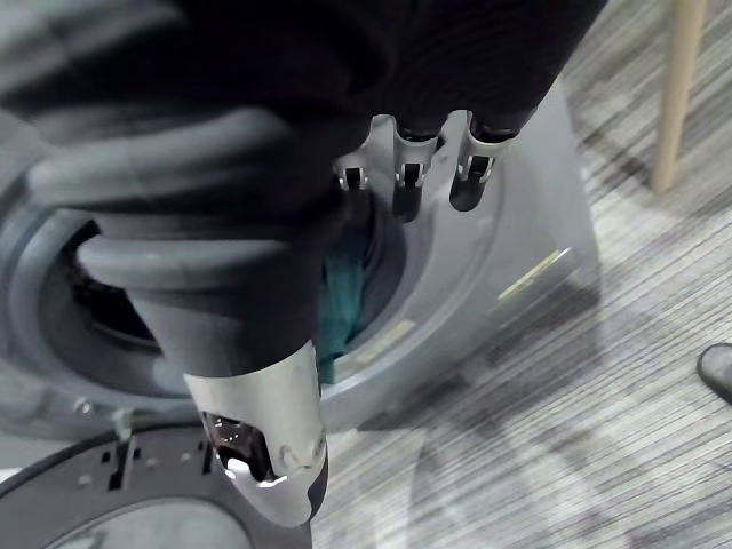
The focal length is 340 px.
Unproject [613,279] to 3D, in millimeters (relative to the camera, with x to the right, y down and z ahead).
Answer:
(412, -14, 555)

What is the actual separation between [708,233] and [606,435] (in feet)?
1.084

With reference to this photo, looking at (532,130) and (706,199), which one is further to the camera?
(706,199)

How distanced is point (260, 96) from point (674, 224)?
0.692 m

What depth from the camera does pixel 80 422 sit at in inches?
12.49

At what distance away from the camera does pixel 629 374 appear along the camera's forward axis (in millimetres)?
516

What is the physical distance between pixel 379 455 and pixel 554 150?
2.147 ft

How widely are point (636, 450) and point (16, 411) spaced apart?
2.385 feet

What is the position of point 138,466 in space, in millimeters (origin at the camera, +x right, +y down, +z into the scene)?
(-220, 179, 346)

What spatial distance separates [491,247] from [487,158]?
279 millimetres

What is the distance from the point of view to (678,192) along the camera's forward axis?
0.526 metres

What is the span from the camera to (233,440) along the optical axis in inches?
2.81

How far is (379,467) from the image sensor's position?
2.403 ft

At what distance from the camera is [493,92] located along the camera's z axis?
66 millimetres

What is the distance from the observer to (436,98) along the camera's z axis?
0.067 metres

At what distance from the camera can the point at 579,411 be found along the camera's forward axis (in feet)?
1.782

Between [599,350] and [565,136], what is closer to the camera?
[565,136]

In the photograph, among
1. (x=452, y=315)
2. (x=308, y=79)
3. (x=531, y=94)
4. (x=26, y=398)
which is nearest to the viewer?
(x=308, y=79)

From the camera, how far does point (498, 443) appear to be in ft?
1.975

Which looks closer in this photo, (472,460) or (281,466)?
(281,466)

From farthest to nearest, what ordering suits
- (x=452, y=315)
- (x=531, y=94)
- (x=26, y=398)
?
1. (x=452, y=315)
2. (x=26, y=398)
3. (x=531, y=94)

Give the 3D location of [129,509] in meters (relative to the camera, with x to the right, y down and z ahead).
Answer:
(-0.219, 0.213, 0.329)

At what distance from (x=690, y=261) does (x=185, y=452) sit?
71.8cm
